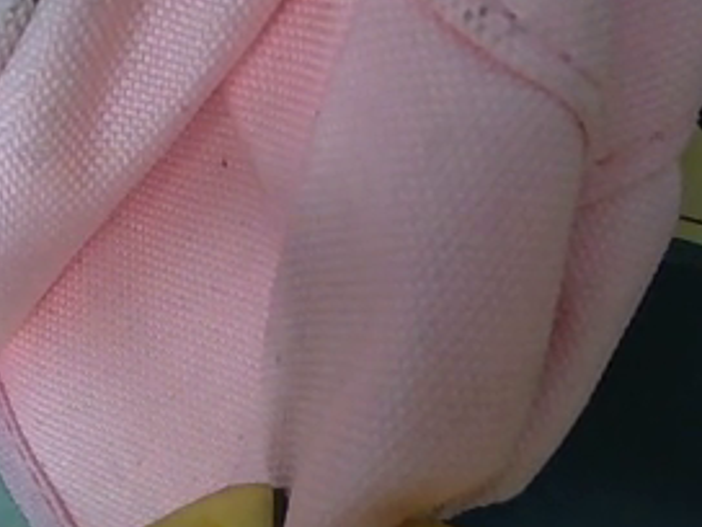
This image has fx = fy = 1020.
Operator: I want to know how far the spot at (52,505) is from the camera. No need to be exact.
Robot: 116 mm.
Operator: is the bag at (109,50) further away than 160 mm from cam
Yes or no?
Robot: No.
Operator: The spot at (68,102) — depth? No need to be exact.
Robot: 93 mm.
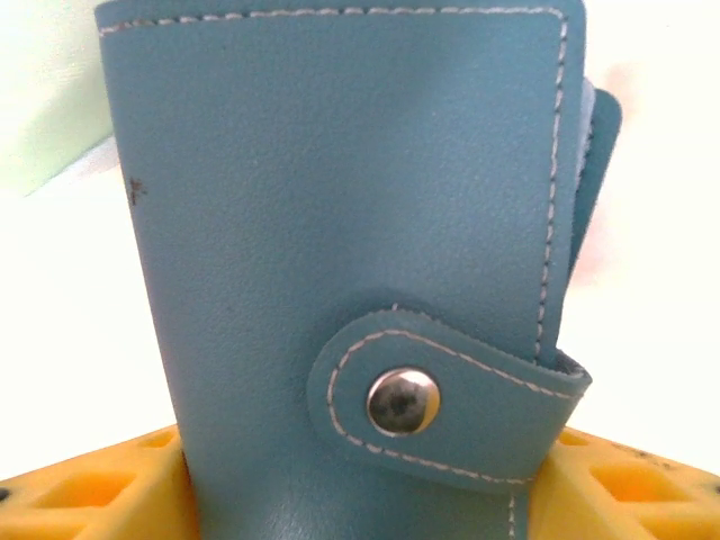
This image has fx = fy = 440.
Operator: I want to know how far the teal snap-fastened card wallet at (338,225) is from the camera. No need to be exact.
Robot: 56 mm.
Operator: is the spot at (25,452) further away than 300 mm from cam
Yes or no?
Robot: No.
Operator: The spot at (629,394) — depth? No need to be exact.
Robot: 124 mm.
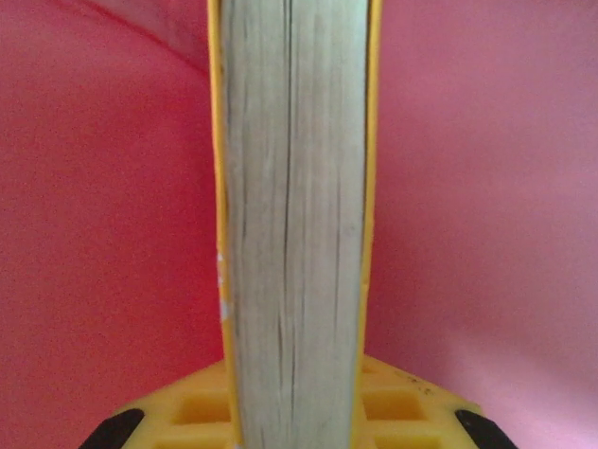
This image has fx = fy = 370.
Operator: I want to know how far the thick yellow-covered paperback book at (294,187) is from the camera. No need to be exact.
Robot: 50 mm.
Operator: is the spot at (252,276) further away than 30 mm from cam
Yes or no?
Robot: Yes.
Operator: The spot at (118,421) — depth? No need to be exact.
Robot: 60 mm.
